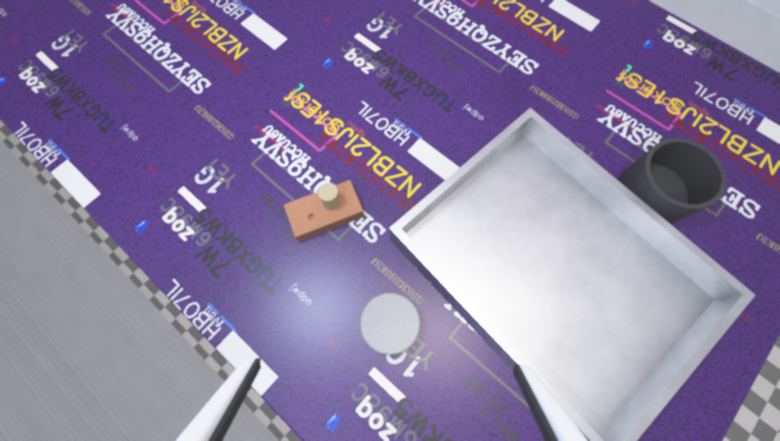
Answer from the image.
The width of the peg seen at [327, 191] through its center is 1.7 cm.
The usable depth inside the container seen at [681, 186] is 3.9 cm.
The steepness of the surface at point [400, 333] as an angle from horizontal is 0°.
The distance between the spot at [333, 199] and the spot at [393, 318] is 10.9 cm.
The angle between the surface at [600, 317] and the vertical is 90°.
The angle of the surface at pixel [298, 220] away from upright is 90°.
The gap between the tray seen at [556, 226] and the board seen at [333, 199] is 3.3 cm.
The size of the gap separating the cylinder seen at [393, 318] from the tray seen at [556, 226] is 2.6 cm.
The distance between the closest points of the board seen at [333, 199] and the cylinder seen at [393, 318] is 7.5 cm.
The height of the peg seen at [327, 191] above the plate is 2.3 cm.
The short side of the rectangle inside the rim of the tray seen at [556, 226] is 16.0 cm.
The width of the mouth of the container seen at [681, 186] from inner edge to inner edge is 5.7 cm.
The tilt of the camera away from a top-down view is 19°.
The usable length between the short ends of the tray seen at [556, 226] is 21.6 cm.
